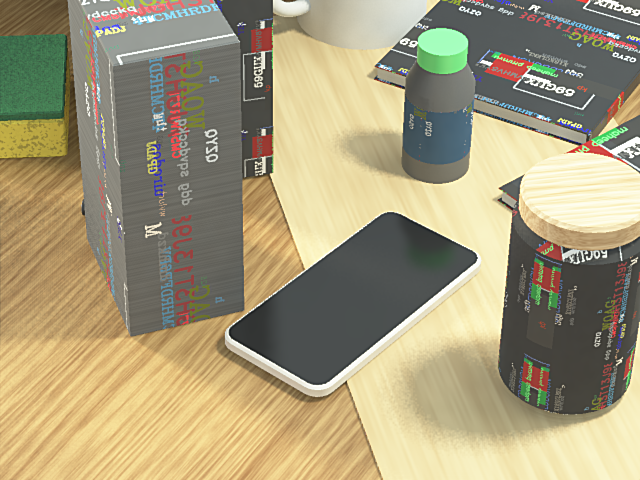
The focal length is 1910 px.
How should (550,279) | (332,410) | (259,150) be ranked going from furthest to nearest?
(259,150) > (332,410) > (550,279)

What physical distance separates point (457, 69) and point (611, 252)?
0.226m

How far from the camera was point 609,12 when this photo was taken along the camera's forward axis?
4.319ft

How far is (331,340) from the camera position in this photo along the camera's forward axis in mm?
1050

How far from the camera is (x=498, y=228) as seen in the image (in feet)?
3.753

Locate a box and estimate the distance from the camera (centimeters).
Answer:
[161, 156], 99.7 centimeters

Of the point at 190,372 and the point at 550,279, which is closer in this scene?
the point at 550,279

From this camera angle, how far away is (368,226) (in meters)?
1.130

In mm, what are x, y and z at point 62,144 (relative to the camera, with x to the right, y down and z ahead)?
(-161, -60, 1191)

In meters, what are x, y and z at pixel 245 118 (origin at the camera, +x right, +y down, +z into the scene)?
(-0.045, -0.073, 1.152)

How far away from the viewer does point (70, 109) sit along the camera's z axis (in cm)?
123.9

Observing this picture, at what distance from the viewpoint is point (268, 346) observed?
104.6 centimetres

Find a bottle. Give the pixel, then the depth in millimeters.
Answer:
(438,109), 1143 millimeters

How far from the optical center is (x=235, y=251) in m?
1.055

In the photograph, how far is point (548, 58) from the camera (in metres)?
1.270

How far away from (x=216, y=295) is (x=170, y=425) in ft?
0.300

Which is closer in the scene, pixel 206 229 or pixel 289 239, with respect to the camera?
pixel 206 229

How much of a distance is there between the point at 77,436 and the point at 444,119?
0.305 metres

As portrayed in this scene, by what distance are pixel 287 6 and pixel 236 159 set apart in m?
0.293
